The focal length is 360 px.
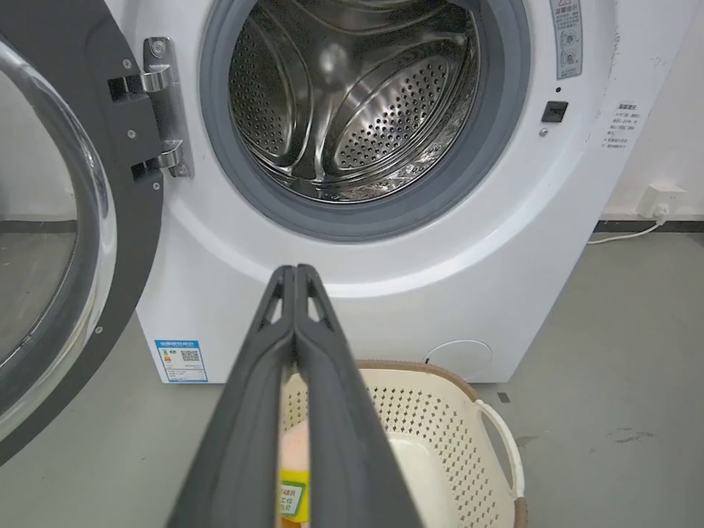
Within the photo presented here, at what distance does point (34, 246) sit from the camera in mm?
248

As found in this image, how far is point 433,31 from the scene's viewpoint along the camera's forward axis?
2.124 feet

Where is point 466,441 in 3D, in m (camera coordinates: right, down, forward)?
(0.149, 0.237, 0.503)

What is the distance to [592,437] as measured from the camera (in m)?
0.633

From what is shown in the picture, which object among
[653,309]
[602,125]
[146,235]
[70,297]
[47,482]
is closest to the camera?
[70,297]

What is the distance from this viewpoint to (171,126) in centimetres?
35.0

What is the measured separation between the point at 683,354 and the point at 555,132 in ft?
2.217

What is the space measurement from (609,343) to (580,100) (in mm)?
607

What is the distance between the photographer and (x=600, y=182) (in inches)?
17.15

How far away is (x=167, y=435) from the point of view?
0.543 m

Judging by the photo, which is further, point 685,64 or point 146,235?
point 685,64

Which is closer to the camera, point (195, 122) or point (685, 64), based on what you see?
point (195, 122)

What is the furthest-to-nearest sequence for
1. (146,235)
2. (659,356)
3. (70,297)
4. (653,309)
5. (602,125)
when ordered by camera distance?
(653,309) → (659,356) → (602,125) → (146,235) → (70,297)

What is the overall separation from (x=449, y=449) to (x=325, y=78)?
0.669 meters

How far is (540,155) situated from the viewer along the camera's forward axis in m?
0.428

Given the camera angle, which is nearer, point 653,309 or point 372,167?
point 372,167

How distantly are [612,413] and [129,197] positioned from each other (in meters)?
0.818

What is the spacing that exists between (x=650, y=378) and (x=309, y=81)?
0.866m

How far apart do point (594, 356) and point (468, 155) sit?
0.578 metres

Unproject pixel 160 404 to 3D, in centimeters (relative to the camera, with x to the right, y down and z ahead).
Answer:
(-33.2, 24.5, 58.3)

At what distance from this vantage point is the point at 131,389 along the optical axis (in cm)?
59.9

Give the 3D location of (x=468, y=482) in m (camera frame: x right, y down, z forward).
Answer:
(0.149, 0.283, 0.487)

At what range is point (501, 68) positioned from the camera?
0.369 m
